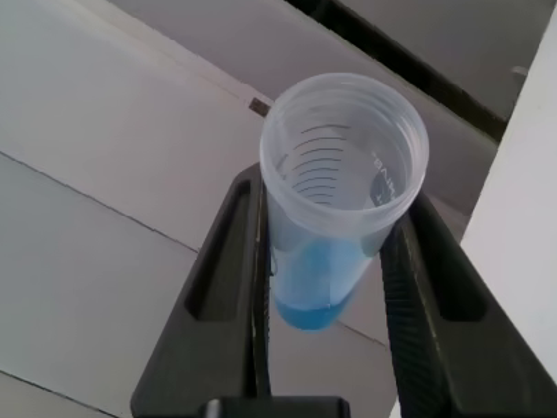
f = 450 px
[request] Distance of the spot at [505, 267] from camera < 80 cm? Write 1 for yes and 0 for no.
[reply] 1
[request] Estimate the distance between the camera and the spot at [8, 147].
[reply] 95.1 cm.
[request] need distance the spot at [253, 125] to the spot at [505, 267]
[reply] 57.1 cm.
[request] Say which is more distant from the camera: the spot at [109, 384] or the spot at [253, 125].
[reply] The spot at [109, 384].
[request] Between the spot at [523, 289] and the spot at [502, 26], which is at greater depth?
[reply] The spot at [502, 26].
[request] Checking: how far is the spot at [8, 147] from the spot at [32, 336]?
[reply] 40.8 cm.
[request] I want to know how far the spot at [32, 336] is from the camera.
[reply] 94.9 cm.
